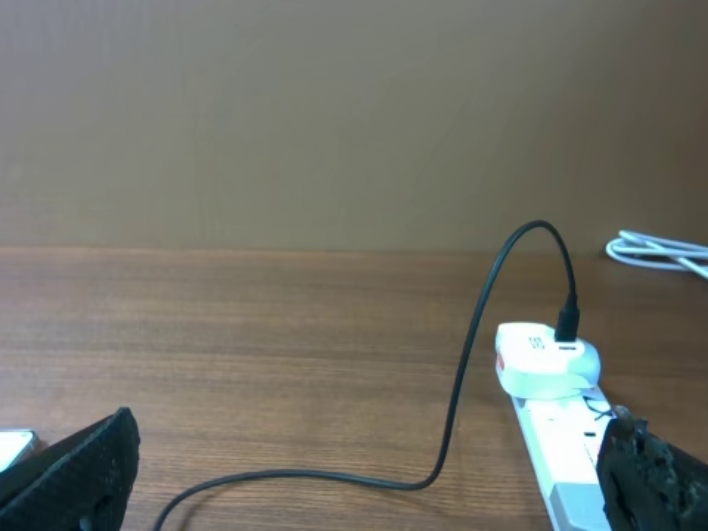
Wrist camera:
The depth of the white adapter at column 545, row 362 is 0.334 m.
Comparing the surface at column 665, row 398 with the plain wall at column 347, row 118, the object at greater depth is the plain wall at column 347, row 118.
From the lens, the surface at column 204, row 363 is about 0.424 m away.
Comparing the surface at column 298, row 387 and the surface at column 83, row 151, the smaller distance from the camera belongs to the surface at column 298, row 387.
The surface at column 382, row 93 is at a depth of 0.560 m.
